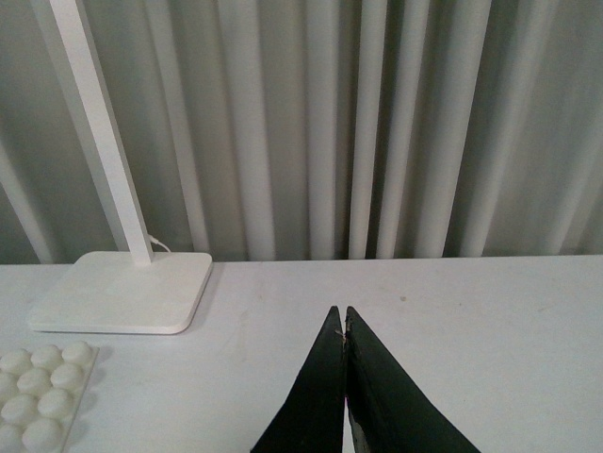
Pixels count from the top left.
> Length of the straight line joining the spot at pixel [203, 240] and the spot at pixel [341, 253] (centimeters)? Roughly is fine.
23
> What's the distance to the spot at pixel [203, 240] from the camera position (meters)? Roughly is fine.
0.62
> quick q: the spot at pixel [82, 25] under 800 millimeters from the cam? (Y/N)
Y.
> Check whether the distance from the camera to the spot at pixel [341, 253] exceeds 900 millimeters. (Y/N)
N.
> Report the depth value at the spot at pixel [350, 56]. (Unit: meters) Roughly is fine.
0.50
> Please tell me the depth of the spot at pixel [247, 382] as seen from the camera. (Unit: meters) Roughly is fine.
0.40
